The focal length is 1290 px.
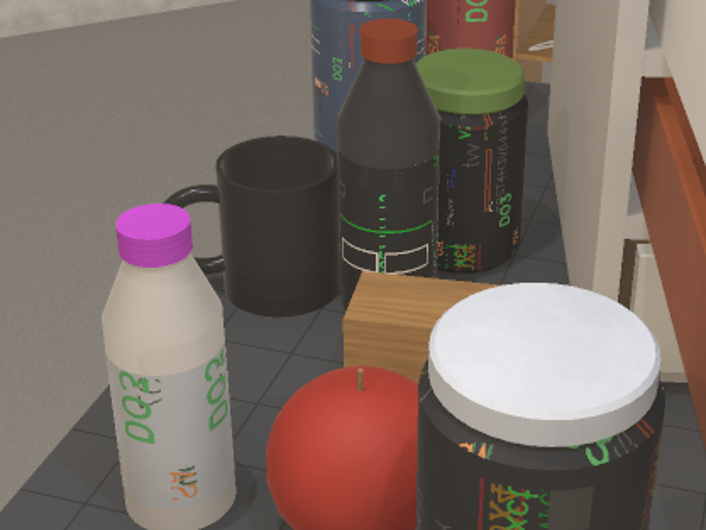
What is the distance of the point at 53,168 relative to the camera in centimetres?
274.5

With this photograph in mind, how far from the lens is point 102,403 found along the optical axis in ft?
2.22

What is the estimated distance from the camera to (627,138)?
606 millimetres

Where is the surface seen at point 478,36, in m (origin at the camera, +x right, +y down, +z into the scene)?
(0.085, -0.156, 0.872)

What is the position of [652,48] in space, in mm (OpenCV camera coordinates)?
(138, -100, 584)

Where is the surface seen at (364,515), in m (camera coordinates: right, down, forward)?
(0.005, 0.103, 0.537)

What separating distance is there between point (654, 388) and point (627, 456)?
2.6cm

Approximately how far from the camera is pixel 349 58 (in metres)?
0.82

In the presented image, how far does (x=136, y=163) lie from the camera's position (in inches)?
108.69

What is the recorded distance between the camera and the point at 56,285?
236.1 cm

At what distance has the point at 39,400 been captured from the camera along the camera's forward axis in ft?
6.82

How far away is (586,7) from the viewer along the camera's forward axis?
2.297 feet

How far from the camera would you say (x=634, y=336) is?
45.2 cm
